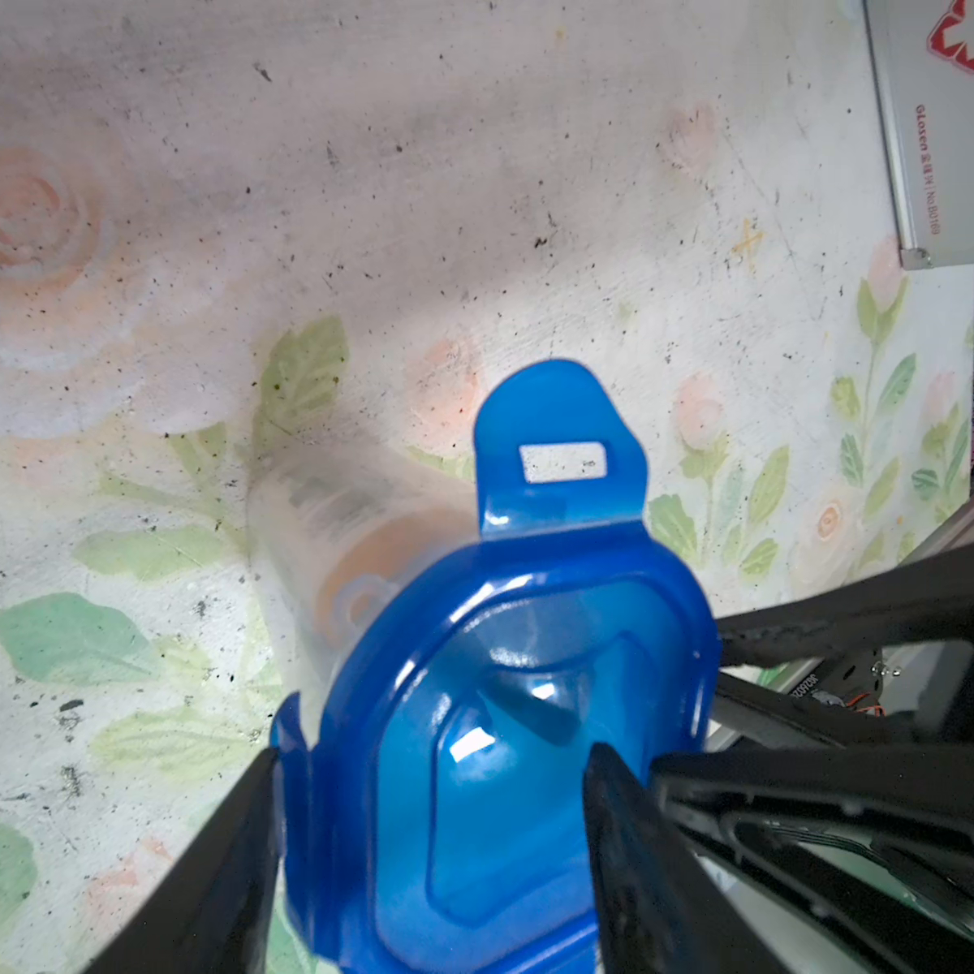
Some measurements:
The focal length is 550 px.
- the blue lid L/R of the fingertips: right
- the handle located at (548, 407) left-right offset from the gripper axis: right by 0.018 meters
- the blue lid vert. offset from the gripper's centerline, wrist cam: up by 0.018 meters
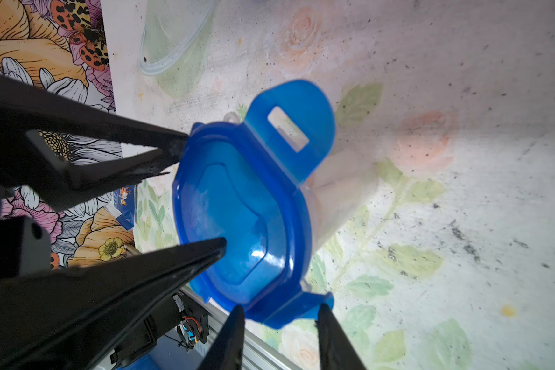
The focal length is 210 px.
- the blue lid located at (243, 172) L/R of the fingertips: left
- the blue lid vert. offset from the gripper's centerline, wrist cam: up by 0.051 meters
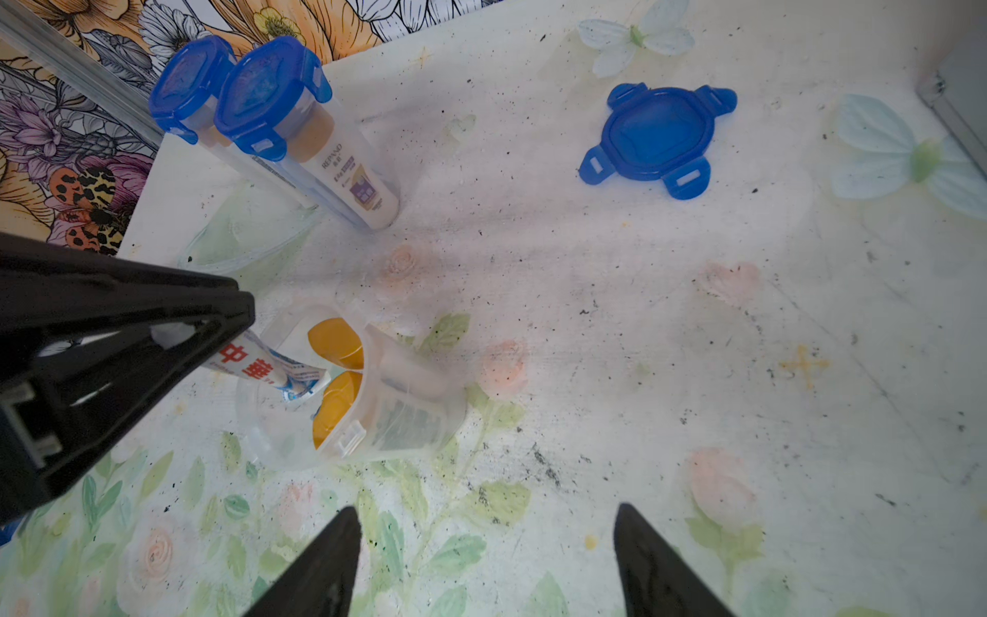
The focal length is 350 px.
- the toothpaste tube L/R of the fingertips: left
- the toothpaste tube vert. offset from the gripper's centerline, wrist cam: up by 0.001 meters
